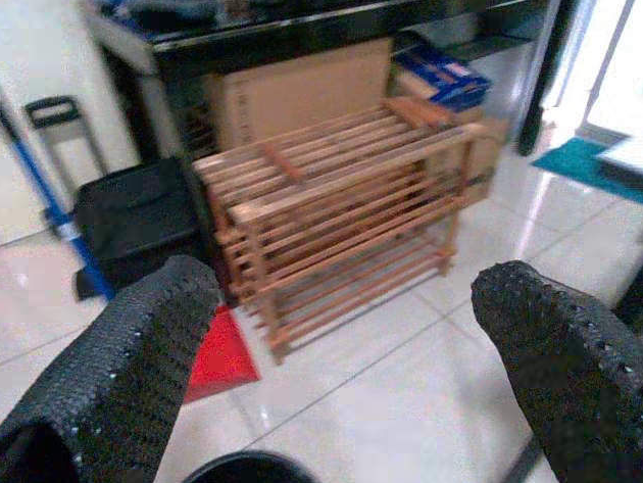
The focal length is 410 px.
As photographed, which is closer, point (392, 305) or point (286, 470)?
point (286, 470)

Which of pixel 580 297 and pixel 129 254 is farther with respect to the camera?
pixel 129 254

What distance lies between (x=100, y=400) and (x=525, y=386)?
7.8 centimetres

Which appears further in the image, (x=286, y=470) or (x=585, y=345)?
(x=286, y=470)

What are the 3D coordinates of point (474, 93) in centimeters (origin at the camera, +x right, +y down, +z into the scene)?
(41.2, -39.9, 110.0)

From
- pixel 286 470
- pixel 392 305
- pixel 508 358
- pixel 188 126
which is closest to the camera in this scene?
pixel 508 358

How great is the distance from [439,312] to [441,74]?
24.64 inches

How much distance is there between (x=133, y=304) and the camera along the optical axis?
2.86 inches

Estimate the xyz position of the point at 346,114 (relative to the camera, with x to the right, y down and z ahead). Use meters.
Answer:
(0.063, -0.313, 1.017)

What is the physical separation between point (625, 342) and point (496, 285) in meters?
0.031

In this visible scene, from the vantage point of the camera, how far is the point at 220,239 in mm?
914

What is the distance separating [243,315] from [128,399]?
3.387 ft

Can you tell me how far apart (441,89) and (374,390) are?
75.4 centimetres

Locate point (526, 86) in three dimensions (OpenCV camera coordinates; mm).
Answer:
(740, -561, 1472)

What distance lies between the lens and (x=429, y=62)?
111.5 cm

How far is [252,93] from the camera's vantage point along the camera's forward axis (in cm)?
85.8

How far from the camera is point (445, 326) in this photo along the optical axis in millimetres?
1004

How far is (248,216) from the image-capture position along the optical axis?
0.684 meters

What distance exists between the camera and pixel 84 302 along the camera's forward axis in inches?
44.47

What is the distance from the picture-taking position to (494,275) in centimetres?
9.8

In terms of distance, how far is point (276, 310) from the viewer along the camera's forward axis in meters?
1.029

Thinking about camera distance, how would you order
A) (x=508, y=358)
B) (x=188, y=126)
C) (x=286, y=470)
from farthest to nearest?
(x=188, y=126) > (x=286, y=470) > (x=508, y=358)

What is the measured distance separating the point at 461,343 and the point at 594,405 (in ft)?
3.178
